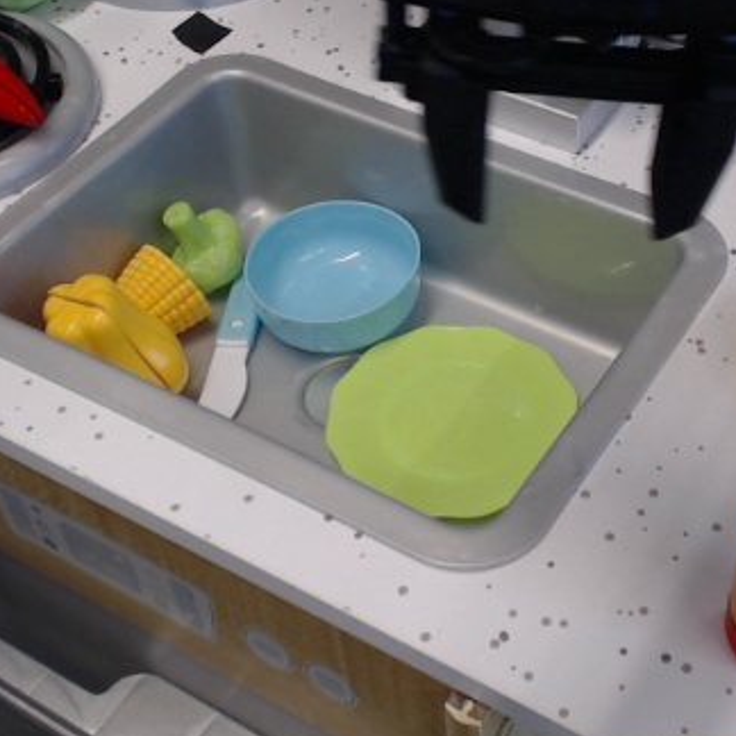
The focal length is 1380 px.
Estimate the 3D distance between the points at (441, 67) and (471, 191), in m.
0.039
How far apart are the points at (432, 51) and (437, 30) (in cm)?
0.5
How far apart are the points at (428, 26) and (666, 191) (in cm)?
7.4
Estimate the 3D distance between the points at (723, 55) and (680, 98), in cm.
1.4
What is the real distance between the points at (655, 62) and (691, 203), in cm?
3.9
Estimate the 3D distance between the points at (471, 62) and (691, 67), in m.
0.053
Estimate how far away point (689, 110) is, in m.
0.330
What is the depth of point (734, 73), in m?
0.328
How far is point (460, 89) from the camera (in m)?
0.326
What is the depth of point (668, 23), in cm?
31.6
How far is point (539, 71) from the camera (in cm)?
33.4
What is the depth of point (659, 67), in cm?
33.4
